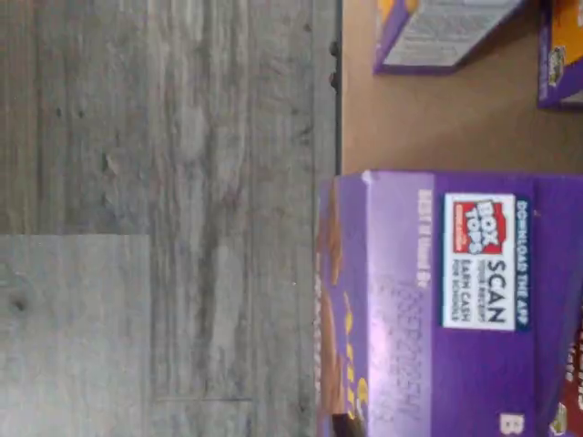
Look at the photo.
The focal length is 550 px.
<question>From the camera's point of view, is the surface at (x=281, y=246) or the surface at (x=475, y=86) farther away?</question>
<answer>The surface at (x=281, y=246).</answer>
<question>From where this photo was taken, how far away is the surface at (x=211, y=97)?</question>
<answer>~0.410 metres.</answer>
<question>Does the surface at (x=261, y=248) lie beyond 0.2 metres of the camera? Return a boolean.</question>
<answer>True</answer>
